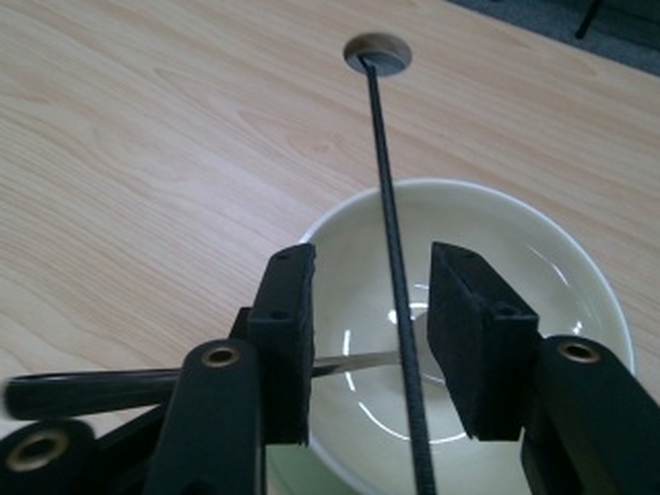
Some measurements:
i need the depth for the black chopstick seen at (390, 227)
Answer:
18.3 centimetres.
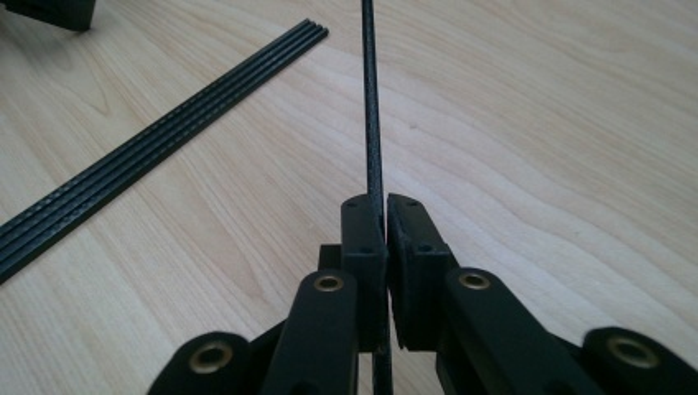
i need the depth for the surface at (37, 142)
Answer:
19.5 centimetres.
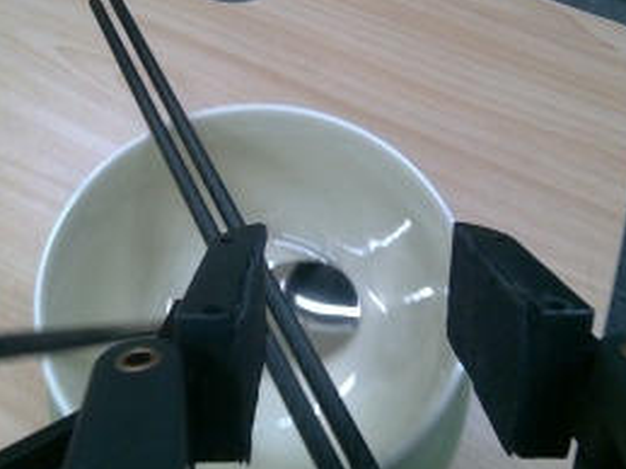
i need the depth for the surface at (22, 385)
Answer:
19.4 centimetres.
